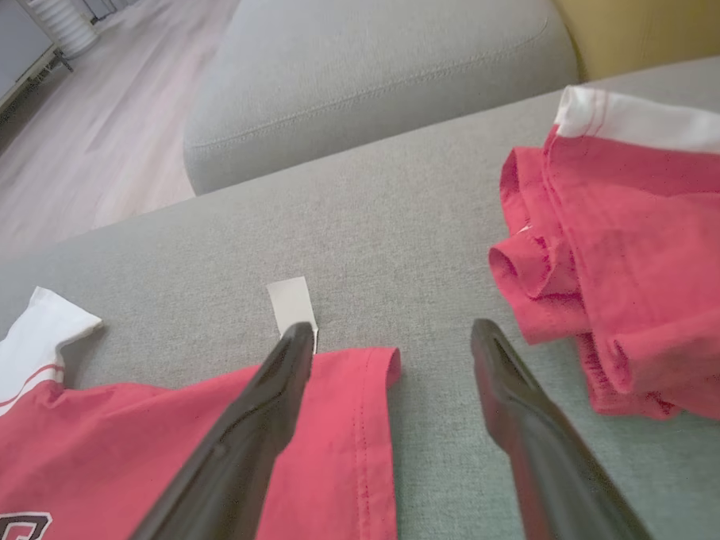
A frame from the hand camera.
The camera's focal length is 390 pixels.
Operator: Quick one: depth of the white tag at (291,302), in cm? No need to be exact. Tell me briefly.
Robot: I'd estimate 25 cm.
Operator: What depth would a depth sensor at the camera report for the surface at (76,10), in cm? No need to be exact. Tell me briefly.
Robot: About 284 cm from the camera.
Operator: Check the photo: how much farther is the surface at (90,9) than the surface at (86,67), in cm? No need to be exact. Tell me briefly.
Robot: About 78 cm further away.
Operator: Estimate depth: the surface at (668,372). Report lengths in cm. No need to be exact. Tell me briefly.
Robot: That's 12 cm.
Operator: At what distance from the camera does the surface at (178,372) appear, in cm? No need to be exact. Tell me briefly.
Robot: It's 26 cm away.
